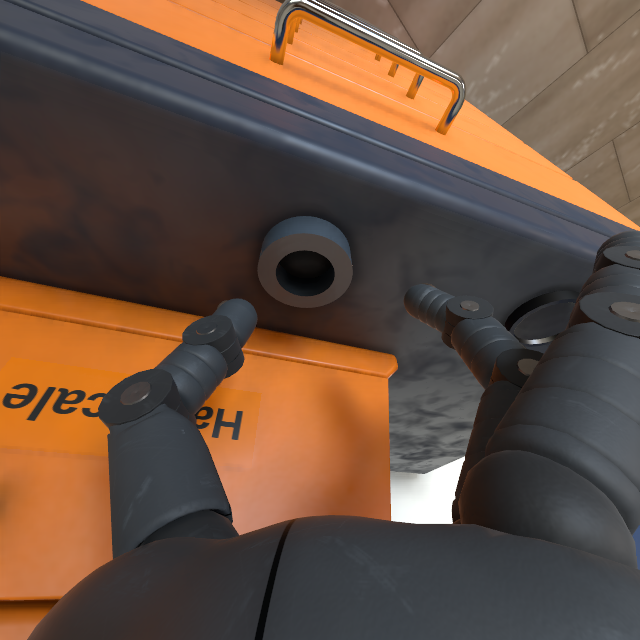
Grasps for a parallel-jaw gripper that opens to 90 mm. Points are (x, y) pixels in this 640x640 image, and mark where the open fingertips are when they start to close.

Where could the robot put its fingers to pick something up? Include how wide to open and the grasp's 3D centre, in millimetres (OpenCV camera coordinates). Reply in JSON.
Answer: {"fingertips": [[240, 257], [370, 263]], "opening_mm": 69, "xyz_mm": [-7, -32, 154]}

